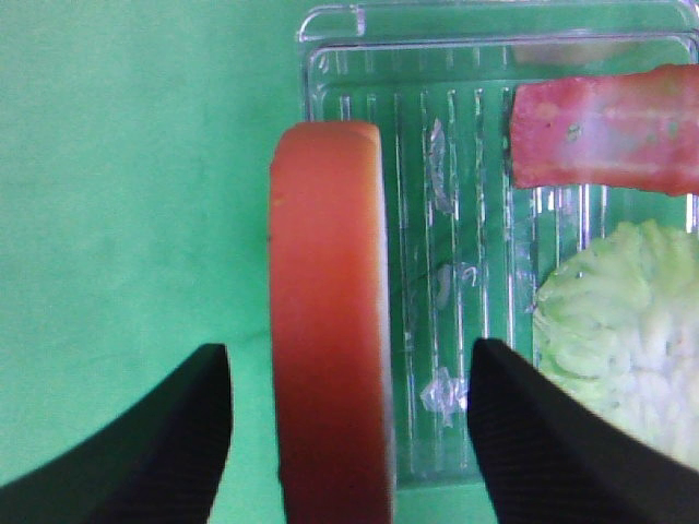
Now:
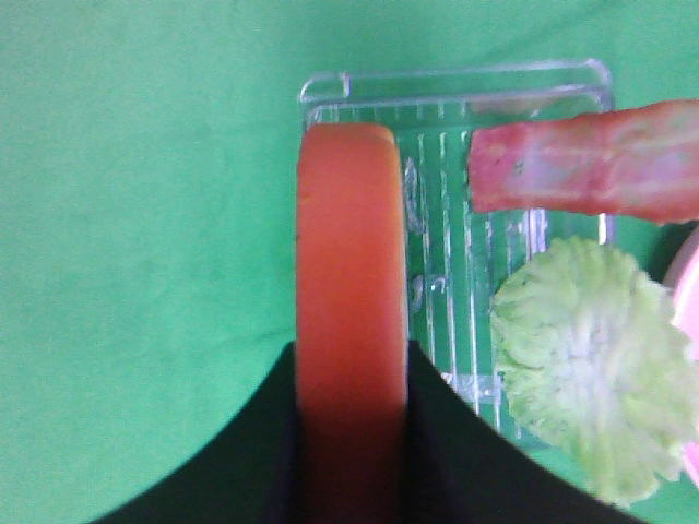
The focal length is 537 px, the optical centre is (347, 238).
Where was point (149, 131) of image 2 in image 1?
[106, 78]
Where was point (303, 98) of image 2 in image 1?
[302, 37]
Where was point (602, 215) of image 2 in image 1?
[690, 196]
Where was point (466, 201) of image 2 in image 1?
[507, 174]
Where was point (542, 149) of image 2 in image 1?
[604, 110]
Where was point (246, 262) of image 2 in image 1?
[231, 246]
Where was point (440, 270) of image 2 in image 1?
[472, 257]
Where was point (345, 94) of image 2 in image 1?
[359, 31]
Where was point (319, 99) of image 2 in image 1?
[324, 39]
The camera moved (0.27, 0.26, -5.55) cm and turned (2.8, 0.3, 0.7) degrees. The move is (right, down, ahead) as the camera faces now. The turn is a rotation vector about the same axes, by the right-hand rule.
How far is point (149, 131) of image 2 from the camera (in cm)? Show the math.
Match in image 1: (106, 78)
Lens distortion: small
Without the rotation = (106, 78) rotated by (-2.8, -0.3, -0.7) degrees = (104, 109)
Shift in x = 104 - 149 = -45 px
Pixels from centre = 104 - 347 = -243 px
Depth = (focal length * move right - pixels from centre * move ahead) / shift = (537 * 0.27 - (-243) * (-5.55)) / (-45) = (144.99 - 1348.65) / (-45) = -1203.66 / (-45) = 26.7 cm
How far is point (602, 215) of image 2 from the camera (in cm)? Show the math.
Match in image 1: (690, 196)
Lens distortion: small
Without the rotation = (690, 196) rotated by (-2.8, -0.3, -0.7) degrees = (685, 218)
Shift in x = 685 - 602 = 83 px
Pixels from centre = 685 - 347 = 338 px
Depth = (focal length * move right - pixels from centre * move ahead) / shift = (537 * 0.27 - 338 * (-5.55)) / 83 = (144.99 - (-1875.9)) / 83 = 2020.89 / 83 = 24.3 cm
